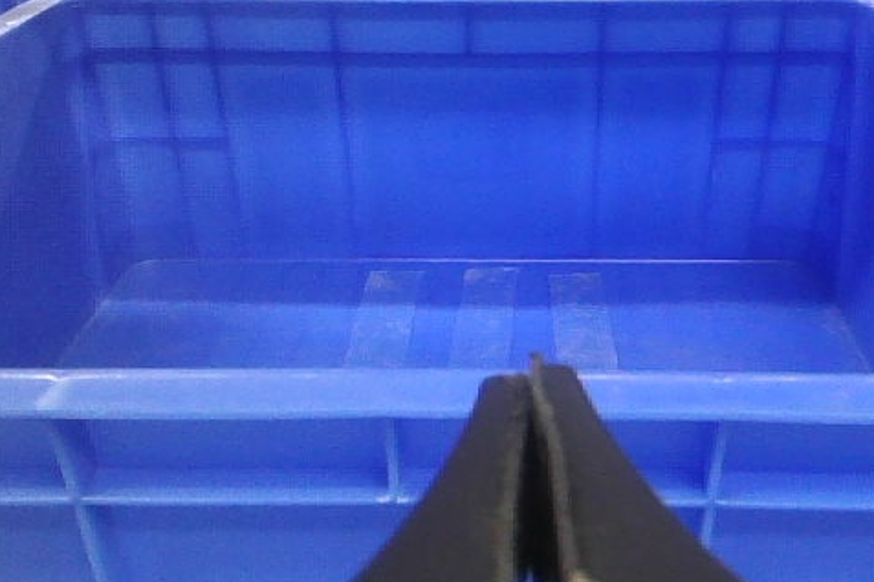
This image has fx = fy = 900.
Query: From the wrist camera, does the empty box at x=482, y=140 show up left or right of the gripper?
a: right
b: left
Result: b
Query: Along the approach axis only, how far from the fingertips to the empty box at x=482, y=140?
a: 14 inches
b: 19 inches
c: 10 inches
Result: a
